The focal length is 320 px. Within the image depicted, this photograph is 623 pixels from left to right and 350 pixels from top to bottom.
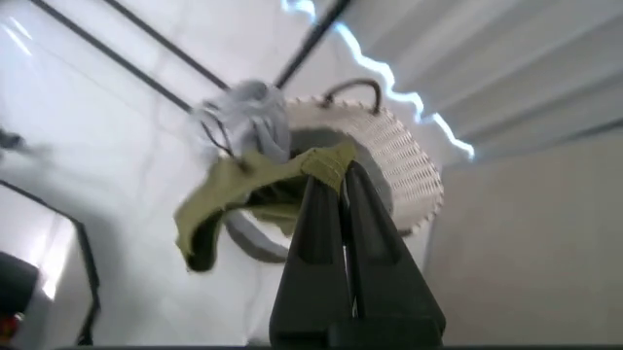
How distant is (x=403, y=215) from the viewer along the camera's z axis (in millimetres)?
798

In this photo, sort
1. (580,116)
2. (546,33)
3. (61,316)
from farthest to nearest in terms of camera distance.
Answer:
(580,116)
(546,33)
(61,316)

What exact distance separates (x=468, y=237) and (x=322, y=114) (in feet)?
2.738

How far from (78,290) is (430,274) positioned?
3.671ft

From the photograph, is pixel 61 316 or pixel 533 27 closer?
pixel 61 316

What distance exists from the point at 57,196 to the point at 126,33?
0.519 m

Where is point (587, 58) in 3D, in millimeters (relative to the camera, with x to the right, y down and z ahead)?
(936, -393, 1046)

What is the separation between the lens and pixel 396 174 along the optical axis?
0.846 m

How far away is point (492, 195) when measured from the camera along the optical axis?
48.24 inches

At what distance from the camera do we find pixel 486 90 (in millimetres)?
1280

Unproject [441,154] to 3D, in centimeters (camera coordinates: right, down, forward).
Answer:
(64.0, -10.4, 152.3)

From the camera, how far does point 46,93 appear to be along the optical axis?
2.661ft

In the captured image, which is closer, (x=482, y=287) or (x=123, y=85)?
(x=123, y=85)

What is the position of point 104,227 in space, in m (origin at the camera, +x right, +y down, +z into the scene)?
(-0.522, 0.134, 0.801)

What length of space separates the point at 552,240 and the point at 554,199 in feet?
0.511

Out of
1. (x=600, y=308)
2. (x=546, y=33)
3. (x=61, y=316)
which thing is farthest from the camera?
(x=546, y=33)

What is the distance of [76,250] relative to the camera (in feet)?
1.816

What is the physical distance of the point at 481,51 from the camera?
1.164 m

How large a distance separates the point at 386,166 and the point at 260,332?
23.45 inches

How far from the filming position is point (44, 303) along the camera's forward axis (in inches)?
20.37

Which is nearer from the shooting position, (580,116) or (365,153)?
(365,153)

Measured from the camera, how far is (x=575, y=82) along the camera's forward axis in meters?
1.123

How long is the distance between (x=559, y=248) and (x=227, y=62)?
1.216 metres
